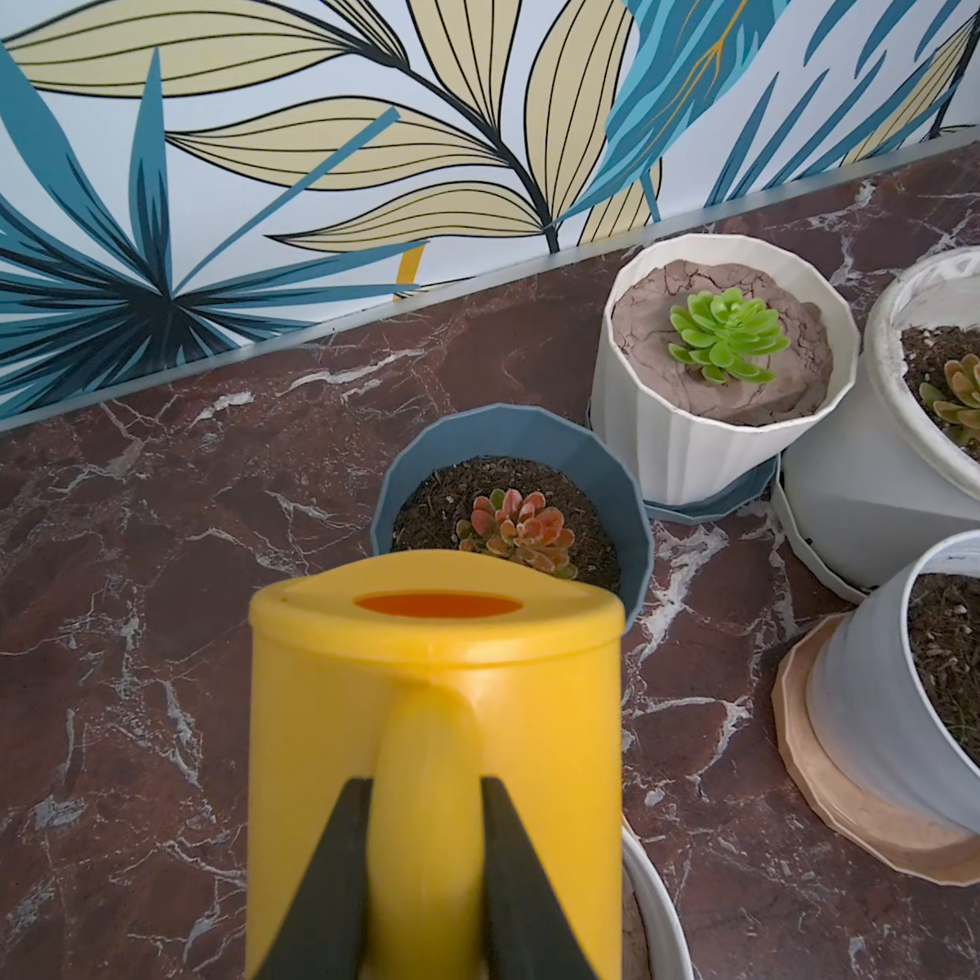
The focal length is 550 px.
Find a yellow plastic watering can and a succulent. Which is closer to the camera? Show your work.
Yellow plastic watering can: at (434, 777), depth ≈ 7.8 cm
Succulent: at (516, 528), depth ≈ 33.7 cm
Compare the depths: 7.8 < 33.7
Closer: yellow plastic watering can
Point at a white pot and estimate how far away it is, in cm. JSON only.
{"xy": [881, 732], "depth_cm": 26.2}
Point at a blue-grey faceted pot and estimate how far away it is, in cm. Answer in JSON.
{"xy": [500, 430], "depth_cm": 34.6}
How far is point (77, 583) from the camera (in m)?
0.390
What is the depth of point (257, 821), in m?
0.114
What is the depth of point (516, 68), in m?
0.405
